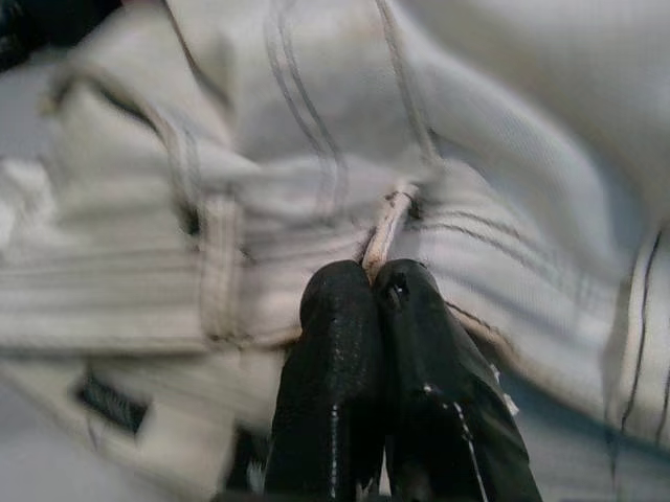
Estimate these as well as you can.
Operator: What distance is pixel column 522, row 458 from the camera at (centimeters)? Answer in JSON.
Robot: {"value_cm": 5.9}
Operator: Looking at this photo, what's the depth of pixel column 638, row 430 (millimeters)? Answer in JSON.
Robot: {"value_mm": 97}
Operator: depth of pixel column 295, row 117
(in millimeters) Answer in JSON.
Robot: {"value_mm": 112}
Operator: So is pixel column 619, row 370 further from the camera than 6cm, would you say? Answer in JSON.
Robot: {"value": true}
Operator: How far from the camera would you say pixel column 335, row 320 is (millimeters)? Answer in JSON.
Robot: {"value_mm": 69}
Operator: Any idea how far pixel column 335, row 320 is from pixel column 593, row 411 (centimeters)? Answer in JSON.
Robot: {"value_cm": 7.3}
